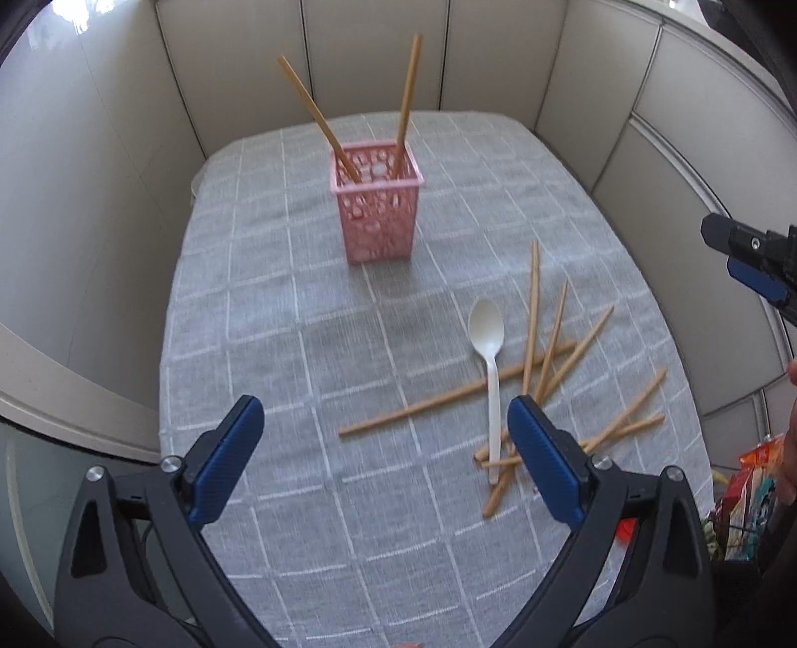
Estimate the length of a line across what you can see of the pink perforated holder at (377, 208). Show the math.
Actual size ≈ 6.5 cm
Edges: (338, 204), (418, 196)
Apparent size = sqrt((418 - 338)^2 + (204 - 196)^2) = 80 px
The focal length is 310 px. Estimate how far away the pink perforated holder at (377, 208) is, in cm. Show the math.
Depth = focal length * actual size / apparent size = 310 * 6.5 / 80 = 25.2 cm
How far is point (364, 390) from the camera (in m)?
0.24
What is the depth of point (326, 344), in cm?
26.0
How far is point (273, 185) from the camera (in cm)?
36.7
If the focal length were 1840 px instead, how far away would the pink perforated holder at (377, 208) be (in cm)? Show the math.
Depth = focal length * actual size / apparent size = 1840 * 6.5 / 80 = 149.5 cm
